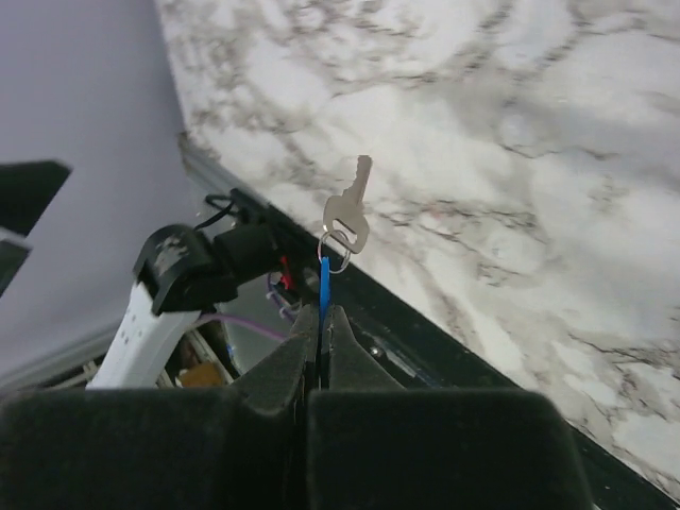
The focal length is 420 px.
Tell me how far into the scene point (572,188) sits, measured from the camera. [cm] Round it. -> 19
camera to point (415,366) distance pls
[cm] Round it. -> 36
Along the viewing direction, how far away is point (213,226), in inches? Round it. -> 24
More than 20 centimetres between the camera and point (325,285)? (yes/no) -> no
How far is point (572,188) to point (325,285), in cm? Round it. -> 13
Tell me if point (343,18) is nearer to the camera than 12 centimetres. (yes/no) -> no
